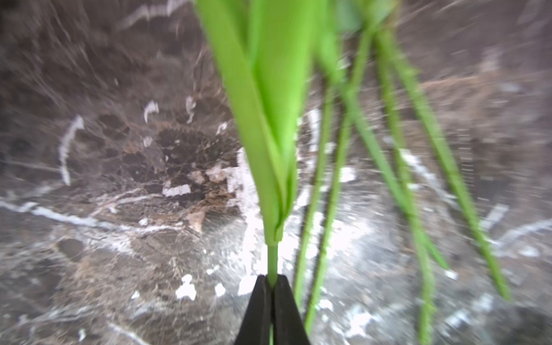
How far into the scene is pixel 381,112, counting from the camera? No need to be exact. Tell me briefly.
Roughly 14cm from the viewpoint.
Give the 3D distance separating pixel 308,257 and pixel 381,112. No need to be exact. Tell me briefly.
About 11cm, straight-line.
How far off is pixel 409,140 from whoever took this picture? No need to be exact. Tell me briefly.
Close to 15cm.
